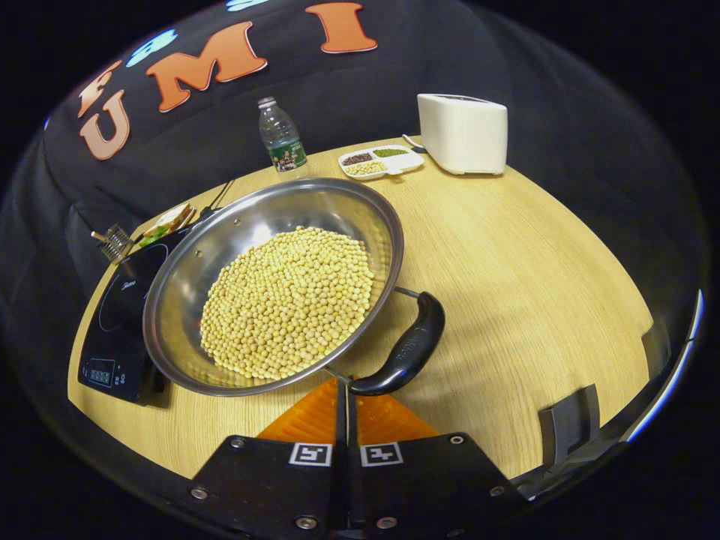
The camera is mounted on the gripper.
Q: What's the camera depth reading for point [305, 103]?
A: approximately 50.8 cm
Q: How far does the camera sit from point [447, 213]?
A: approximately 28.8 cm
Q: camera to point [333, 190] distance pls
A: approximately 25.1 cm
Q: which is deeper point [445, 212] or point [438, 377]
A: point [445, 212]
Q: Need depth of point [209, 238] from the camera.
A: approximately 25.8 cm
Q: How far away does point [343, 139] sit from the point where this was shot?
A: approximately 61.9 cm
